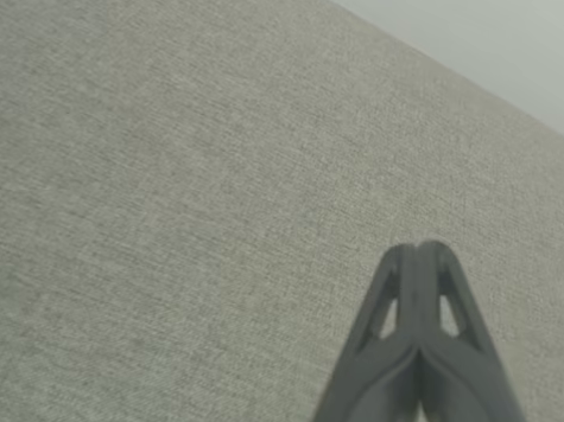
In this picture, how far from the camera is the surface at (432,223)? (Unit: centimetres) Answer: around 28.3 cm
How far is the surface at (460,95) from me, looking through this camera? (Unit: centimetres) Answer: around 40.0 cm
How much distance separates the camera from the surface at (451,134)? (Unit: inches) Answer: around 13.9 in
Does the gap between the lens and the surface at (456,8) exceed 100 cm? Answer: no
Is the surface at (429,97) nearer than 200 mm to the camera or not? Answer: no
